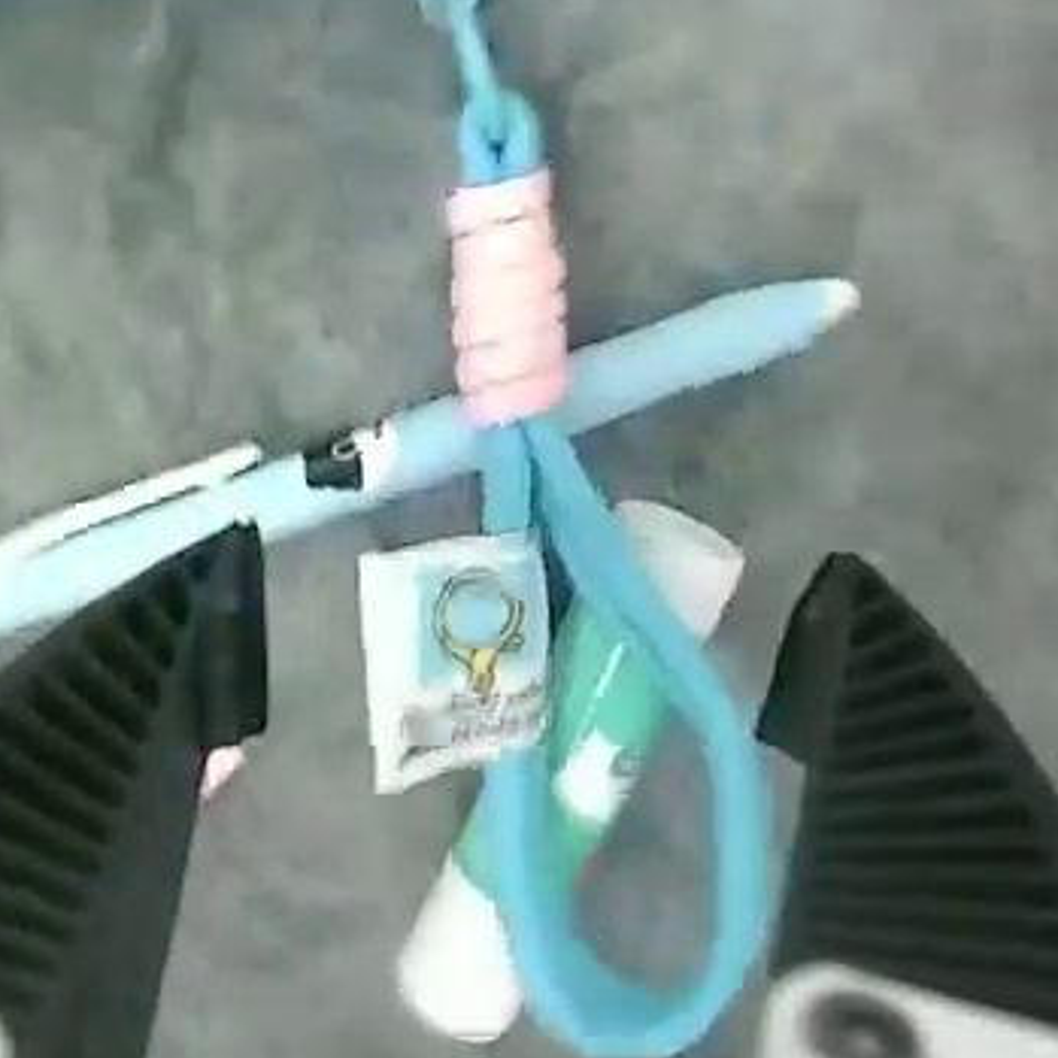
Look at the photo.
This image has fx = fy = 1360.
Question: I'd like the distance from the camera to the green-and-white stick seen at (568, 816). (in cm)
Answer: The camera is 19.7 cm from the green-and-white stick seen at (568, 816).

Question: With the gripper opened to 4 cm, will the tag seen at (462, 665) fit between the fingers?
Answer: Yes.

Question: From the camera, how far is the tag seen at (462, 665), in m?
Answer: Somewhere near 0.186 m.

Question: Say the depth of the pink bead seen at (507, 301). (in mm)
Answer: I'd say 178 mm.

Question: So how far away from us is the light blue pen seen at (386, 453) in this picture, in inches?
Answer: It's roughly 7.7 in from the lens.

